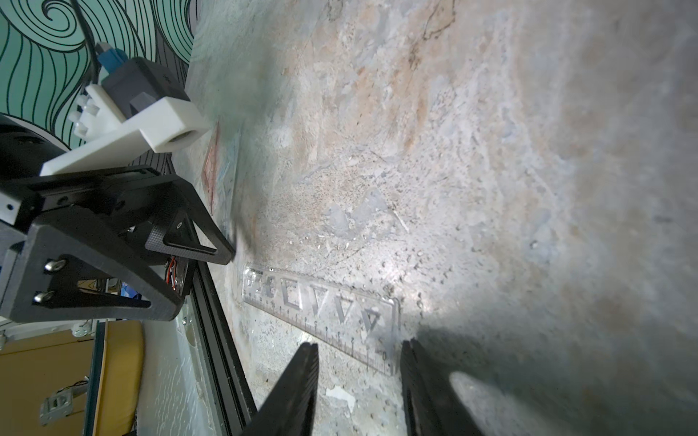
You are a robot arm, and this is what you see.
(1) Work out how far the point at (146, 267) is from the camera's viewpoint.
A) 30.9 cm
B) 16.0 cm
C) 59.6 cm
Solution: B)
(2) Work out how far the point at (247, 352) is from the camera's viewpoint.
A) 19.3 cm
B) 28.1 cm
Solution: A)
(3) Work out how far the point at (523, 366) is from the camera's viewpoint.
A) 3.4 cm
B) 7.1 cm
Solution: B)
(4) Work out how far the point at (69, 204) is from the camera's viewpoint.
A) 11.0 cm
B) 15.9 cm
Solution: B)
(5) Work out how far the point at (186, 214) is from the camera's viewpoint.
A) 55.0 cm
B) 36.0 cm
C) 15.4 cm
D) 23.6 cm
Solution: D)
(6) Work out how far the point at (511, 232) is from the camera's viewpoint.
A) 14.2 cm
B) 27.0 cm
C) 7.5 cm
D) 4.0 cm
Solution: C)
(7) In the actual world, the point at (247, 352) is how far from the point at (301, 216)?
A) 12.1 cm
B) 2.7 cm
C) 5.7 cm
Solution: A)
(8) What's the camera's distance to the point at (301, 216)?
A) 24.9 cm
B) 15.2 cm
Solution: B)
